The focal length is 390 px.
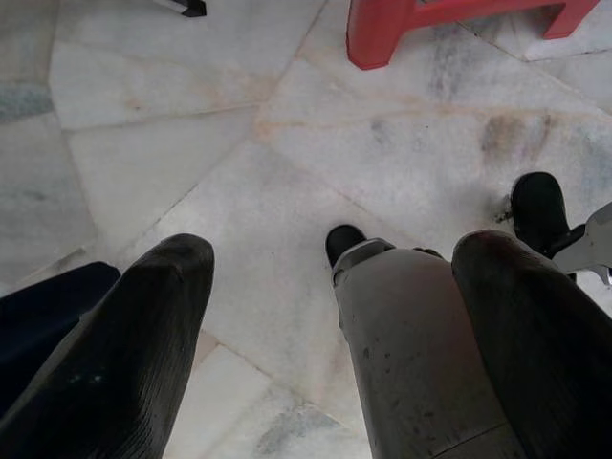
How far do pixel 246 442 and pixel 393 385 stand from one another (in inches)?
24.69

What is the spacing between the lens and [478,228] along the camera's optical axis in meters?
0.605

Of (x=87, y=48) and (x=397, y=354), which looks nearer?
(x=397, y=354)

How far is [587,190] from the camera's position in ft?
1.942

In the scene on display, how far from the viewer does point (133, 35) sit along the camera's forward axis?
2.020 feet

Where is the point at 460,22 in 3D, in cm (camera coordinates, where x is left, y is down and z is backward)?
(-22.5, -31.3, -58.8)

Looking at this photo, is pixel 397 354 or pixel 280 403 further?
pixel 280 403

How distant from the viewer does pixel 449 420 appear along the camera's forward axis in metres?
0.087

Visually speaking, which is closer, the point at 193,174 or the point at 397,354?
the point at 397,354

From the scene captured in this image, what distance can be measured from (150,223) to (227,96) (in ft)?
0.784

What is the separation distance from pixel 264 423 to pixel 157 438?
2.078ft

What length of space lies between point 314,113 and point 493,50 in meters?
0.289

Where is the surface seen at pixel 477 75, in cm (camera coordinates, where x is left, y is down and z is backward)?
(-25.3, -23.5, -59.2)

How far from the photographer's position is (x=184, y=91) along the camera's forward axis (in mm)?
616

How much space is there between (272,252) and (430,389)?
1.746 feet

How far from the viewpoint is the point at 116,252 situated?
637 mm

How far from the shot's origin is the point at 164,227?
2.065 feet

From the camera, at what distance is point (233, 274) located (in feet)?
2.054

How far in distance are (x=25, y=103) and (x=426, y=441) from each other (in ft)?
2.567

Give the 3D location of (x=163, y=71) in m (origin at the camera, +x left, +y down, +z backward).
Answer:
(0.236, -0.251, -0.616)

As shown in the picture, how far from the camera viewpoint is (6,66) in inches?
24.94
